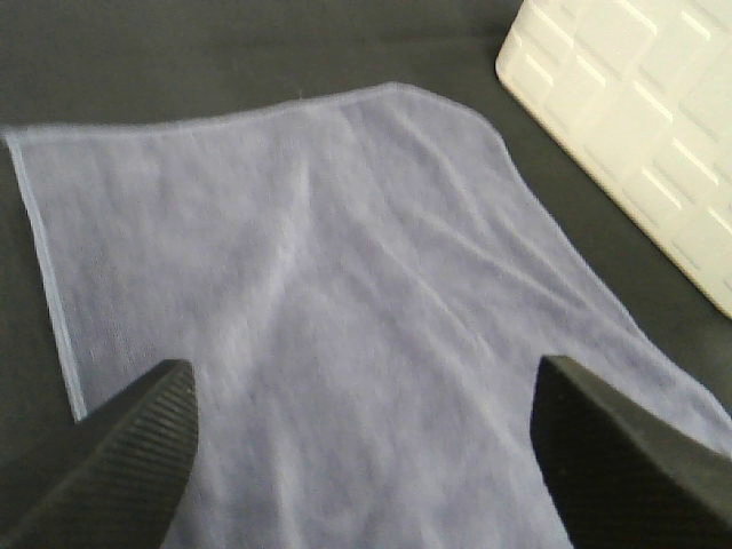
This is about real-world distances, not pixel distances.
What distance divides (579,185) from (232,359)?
0.320 metres

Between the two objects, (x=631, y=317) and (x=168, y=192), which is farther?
(x=631, y=317)

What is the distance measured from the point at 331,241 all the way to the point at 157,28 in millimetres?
212

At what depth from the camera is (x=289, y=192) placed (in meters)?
0.354

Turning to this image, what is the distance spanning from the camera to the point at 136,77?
371 millimetres

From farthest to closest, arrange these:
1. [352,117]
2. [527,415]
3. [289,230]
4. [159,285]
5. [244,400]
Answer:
[352,117], [289,230], [527,415], [159,285], [244,400]

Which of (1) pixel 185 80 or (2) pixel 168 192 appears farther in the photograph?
(1) pixel 185 80

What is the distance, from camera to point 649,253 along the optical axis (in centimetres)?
43.4

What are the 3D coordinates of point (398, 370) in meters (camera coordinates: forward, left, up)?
(0.302, -0.019, -0.065)

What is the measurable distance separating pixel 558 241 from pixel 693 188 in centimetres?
10.1

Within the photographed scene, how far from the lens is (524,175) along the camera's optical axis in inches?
17.55

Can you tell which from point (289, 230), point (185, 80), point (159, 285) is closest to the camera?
point (159, 285)

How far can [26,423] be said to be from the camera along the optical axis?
234 millimetres

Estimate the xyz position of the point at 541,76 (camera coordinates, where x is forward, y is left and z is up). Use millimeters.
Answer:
(483, -151, 148)

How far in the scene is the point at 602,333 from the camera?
0.365 meters

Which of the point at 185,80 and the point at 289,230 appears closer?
the point at 289,230

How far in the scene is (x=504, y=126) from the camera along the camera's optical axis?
0.479 m

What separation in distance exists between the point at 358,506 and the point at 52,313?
0.542ft

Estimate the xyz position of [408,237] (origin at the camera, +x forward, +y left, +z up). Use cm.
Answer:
(36.3, -2.9, 0.8)

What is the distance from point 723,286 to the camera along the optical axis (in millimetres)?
408

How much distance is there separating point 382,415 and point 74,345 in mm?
148

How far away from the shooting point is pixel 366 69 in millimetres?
464

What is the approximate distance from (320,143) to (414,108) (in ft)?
0.334
